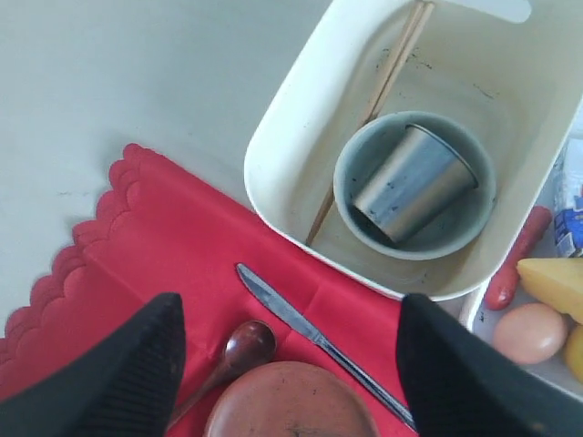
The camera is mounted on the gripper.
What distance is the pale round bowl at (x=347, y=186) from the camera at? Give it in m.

about 0.390 metres

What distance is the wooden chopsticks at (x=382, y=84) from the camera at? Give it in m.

about 0.452 metres

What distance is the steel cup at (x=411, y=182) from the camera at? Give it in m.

about 0.348 metres

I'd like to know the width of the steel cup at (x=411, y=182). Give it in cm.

about 5.8 centimetres

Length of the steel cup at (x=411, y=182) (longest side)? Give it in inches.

about 3.2 inches

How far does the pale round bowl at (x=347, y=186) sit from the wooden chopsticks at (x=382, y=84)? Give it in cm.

about 12.8 centimetres

